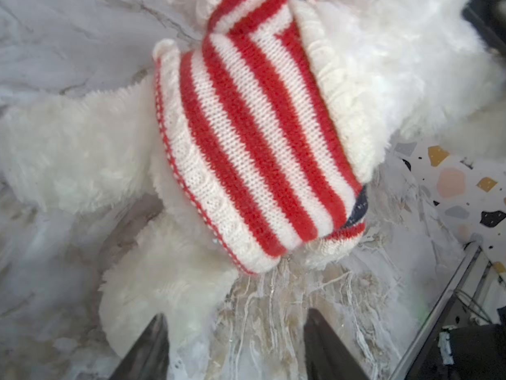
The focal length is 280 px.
### will need to grip the red-and-white striped sweater at column 266, row 179, how wide is it
[cm]
7.0 centimeters

### Next: overall length of the red-and-white striped sweater at column 266, row 179. [cm]
10.8 centimeters

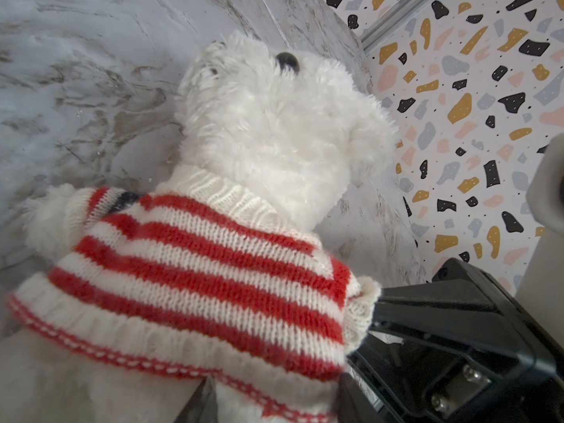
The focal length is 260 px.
### Next: overall length of the striped sweater at column 190, row 287. [cm]
13.5 centimeters

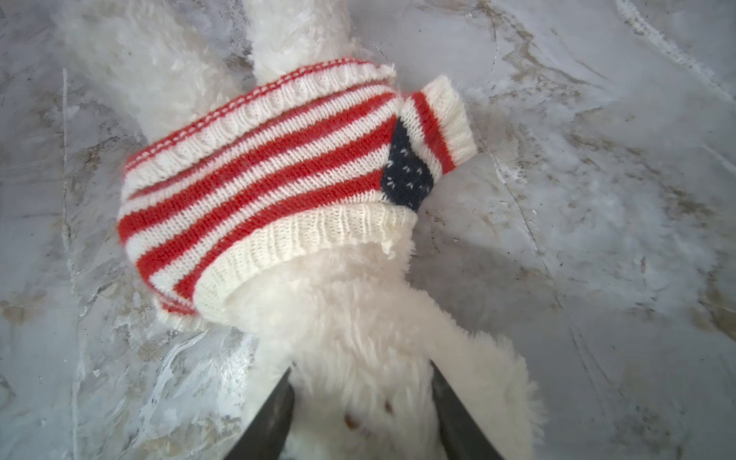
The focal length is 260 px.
### Next: overall length of the sleeve at column 433, row 142. [cm]
5.9 centimeters

